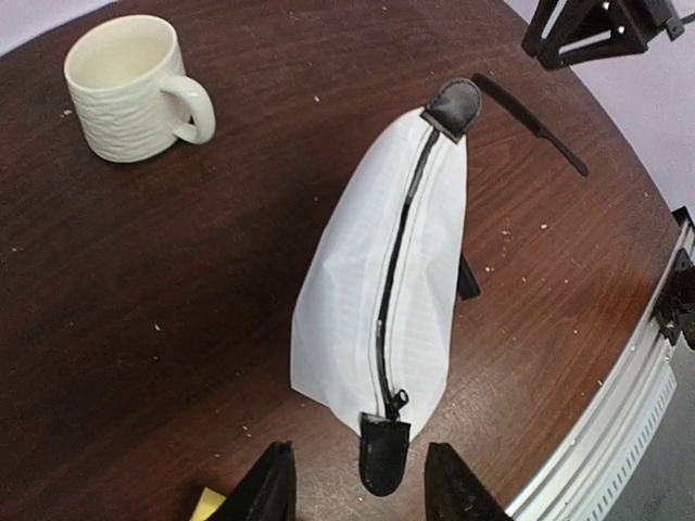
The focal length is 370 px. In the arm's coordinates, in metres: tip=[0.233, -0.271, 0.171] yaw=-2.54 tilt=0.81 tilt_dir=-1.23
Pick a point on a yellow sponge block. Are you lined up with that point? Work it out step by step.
Yellow sponge block: pixel (209, 496)
Going straight down, the gripper lands at: (298, 423)
Offset right in the picture ≈ -0.061 m
Offset up in the picture ≈ -0.054 m
Picture right, in the arm's axes = (cos(yaw), sin(yaw)) = (cos(-2.54), sin(-2.54)) = (-0.824, -0.566)
Picture up, in the arm's axes = (-sin(yaw), cos(yaw)) = (0.566, -0.824)
Move = offset right × picture right + offset up × picture up = -0.061 × (-0.824, -0.566) + (-0.054) × (0.566, -0.824) = (0.020, 0.079) m
Target = tip + move = (0.233, -0.271) + (0.020, 0.079) = (0.253, -0.192) m
Distance to move = √(0.020² + 0.079²) = 0.081 m
Lined up (within 0.02 m)? 0.081 ≥ 0.02, so no
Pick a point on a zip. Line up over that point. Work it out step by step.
Zip: pixel (396, 401)
Going straight down, the gripper lands at: (298, 423)
Offset right in the picture ≈ 0.038 m
Offset up in the picture ≈ 0.018 m
Picture right, in the arm's axes = (cos(yaw), sin(yaw)) = (cos(-2.54), sin(-2.54)) = (-0.824, -0.566)
Picture up, in the arm's axes = (-sin(yaw), cos(yaw)) = (0.566, -0.824)
Move = offset right × picture right + offset up × picture up = 0.038 × (-0.824, -0.566) + 0.018 × (0.566, -0.824) = (-0.021, -0.036) m
Target = tip + move = (0.233, -0.271) + (-0.021, -0.036) = (0.212, -0.307) m
Distance to move = √((-0.021)² + (-0.036)²) = 0.042 m
Already lined up (within 0.02 m)? 0.042 ≥ 0.02, so no
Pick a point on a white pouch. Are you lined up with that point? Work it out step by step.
White pouch: pixel (375, 304)
Going straight down, the gripper lands at: (298, 423)
Offset right in the picture ≈ 0.028 m
Offset up in the picture ≈ 0.067 m
Picture right, in the arm's axes = (cos(yaw), sin(yaw)) = (cos(-2.54), sin(-2.54)) = (-0.824, -0.566)
Picture up, in the arm's axes = (-sin(yaw), cos(yaw)) = (0.566, -0.824)
Move = offset right × picture right + offset up × picture up = 0.028 × (-0.824, -0.566) + 0.067 × (0.566, -0.824) = (0.015, -0.071) m
Target = tip + move = (0.233, -0.271) + (0.015, -0.071) = (0.248, -0.342) m
Distance to move = √(0.015² + (-0.071)²) = 0.073 m
Lined up (within 0.02 m)? 0.073 ≥ 0.02, so no
